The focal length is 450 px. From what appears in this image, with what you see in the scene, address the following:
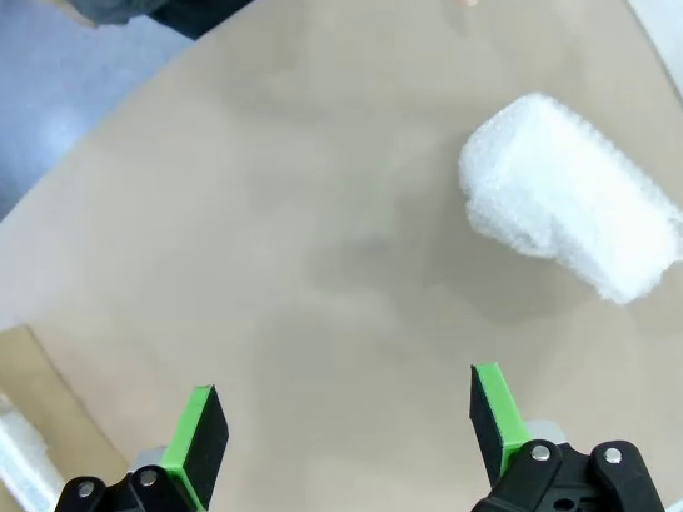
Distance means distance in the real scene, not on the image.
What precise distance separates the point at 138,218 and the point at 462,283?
0.280 metres

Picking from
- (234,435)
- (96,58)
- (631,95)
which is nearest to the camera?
(631,95)

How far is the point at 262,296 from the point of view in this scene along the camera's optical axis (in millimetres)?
362

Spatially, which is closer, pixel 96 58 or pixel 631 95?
pixel 631 95

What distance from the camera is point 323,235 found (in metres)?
0.347

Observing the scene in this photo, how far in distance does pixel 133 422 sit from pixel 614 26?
1.856 feet

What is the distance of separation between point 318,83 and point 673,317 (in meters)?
0.345

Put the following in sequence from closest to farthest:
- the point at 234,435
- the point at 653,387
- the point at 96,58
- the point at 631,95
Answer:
the point at 631,95 < the point at 653,387 < the point at 234,435 < the point at 96,58

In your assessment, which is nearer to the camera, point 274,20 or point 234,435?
point 274,20

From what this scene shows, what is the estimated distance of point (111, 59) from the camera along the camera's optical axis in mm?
1382

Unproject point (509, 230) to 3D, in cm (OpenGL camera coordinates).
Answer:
(10.3, 1.5, -26.7)

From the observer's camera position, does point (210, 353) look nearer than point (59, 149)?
Yes

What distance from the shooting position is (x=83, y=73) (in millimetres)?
1409

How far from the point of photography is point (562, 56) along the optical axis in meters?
0.296

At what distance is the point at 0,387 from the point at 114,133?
27.2cm

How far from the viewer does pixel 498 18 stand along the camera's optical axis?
30.2 cm

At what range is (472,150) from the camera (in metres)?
0.269

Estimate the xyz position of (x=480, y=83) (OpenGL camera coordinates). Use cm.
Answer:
(10.4, 12.9, -31.2)

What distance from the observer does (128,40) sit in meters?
1.363

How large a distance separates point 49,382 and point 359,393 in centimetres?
32.6

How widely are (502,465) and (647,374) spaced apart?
0.996 feet

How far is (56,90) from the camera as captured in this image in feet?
4.724

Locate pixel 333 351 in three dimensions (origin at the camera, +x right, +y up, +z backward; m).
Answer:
(-0.006, -0.075, -0.356)
